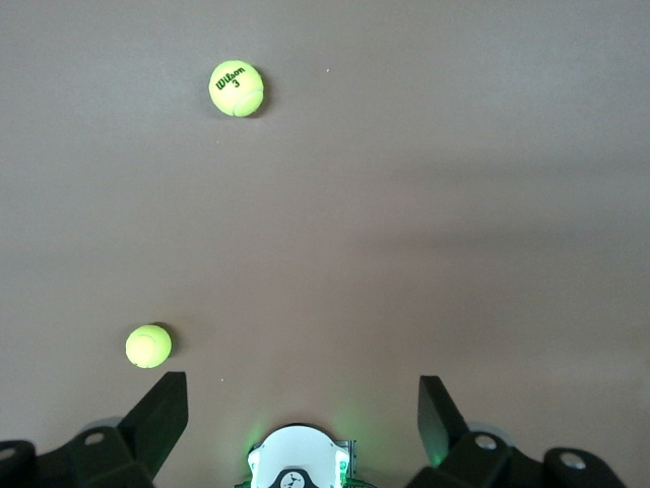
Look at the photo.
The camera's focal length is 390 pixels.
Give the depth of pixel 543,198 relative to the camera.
approx. 0.594 m
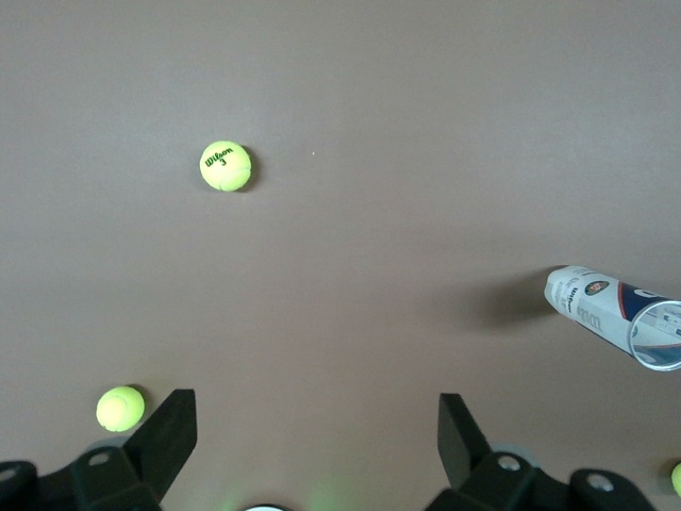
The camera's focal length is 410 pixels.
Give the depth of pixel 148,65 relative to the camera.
approx. 0.590 m
